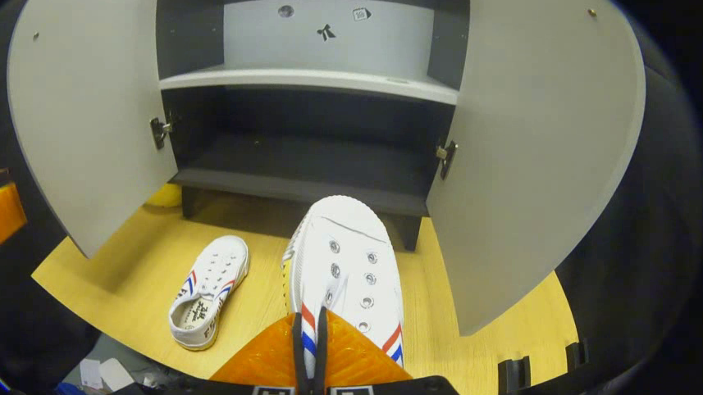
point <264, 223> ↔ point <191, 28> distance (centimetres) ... 48.9
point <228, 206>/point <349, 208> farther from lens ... point <228, 206>
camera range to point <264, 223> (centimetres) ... 50.7
